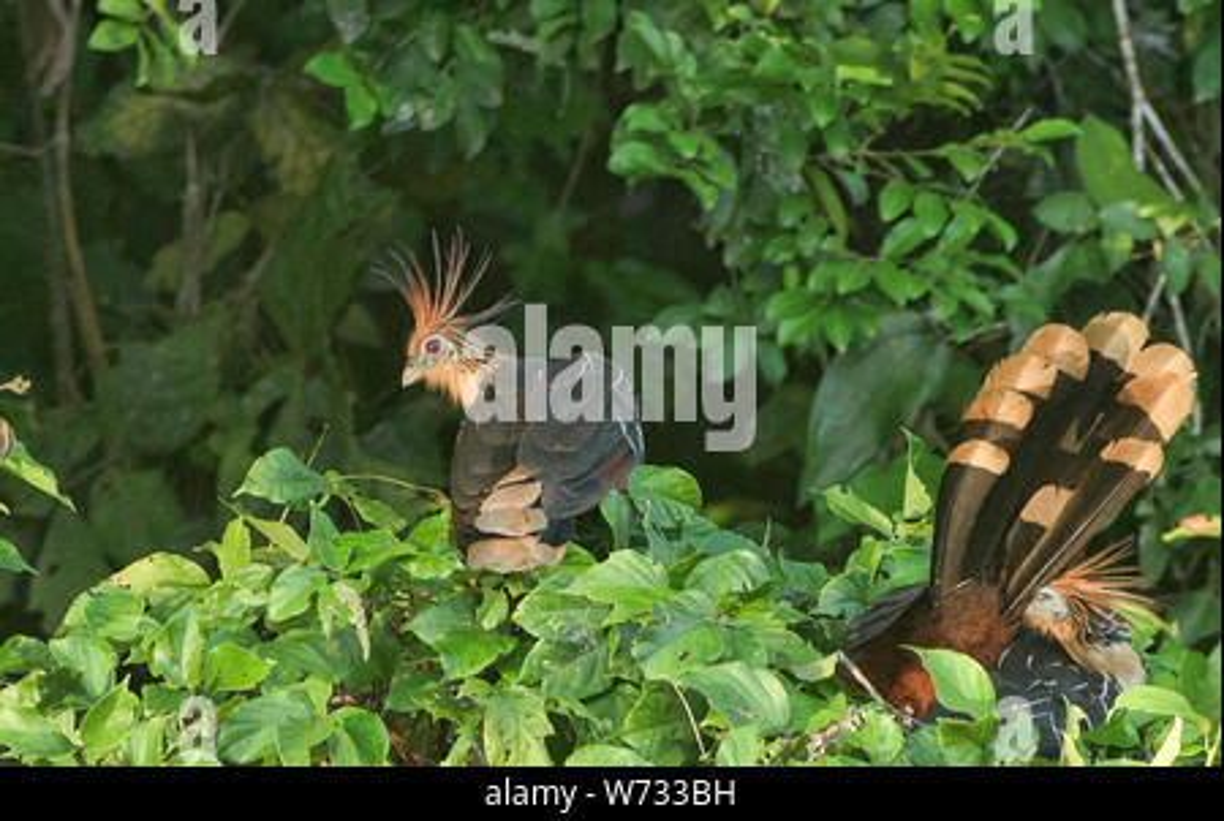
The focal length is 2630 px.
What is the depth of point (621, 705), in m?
1.801
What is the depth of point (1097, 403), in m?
1.799
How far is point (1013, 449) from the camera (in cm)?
179.7
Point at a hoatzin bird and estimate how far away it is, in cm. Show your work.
Pixel: (1034, 526)
Opposite edges: (931, 716), (1127, 313)
Span in the image = sqrt((1127 - 931)^2 + (716 - 313)^2) = 448 px
True span ≈ 31.0 cm
Depth = focal length * true span / span in the image = 2630 * 31.0 / 448 = 182.0 cm
